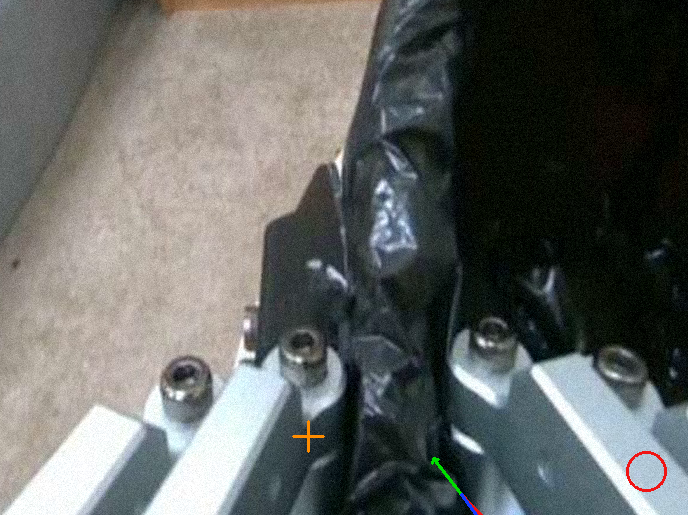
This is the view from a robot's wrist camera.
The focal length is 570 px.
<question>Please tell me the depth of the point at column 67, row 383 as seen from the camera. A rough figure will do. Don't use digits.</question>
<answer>Fifty-two centimetres</answer>
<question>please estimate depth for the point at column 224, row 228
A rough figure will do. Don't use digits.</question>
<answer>Sixty-two centimetres</answer>
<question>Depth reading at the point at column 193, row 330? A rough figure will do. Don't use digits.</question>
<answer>Fifty-four centimetres</answer>
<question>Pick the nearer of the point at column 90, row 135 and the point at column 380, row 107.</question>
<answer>The point at column 380, row 107</answer>
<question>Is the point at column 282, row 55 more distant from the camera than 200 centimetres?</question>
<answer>No</answer>
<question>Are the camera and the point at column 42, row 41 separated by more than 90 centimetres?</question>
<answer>No</answer>
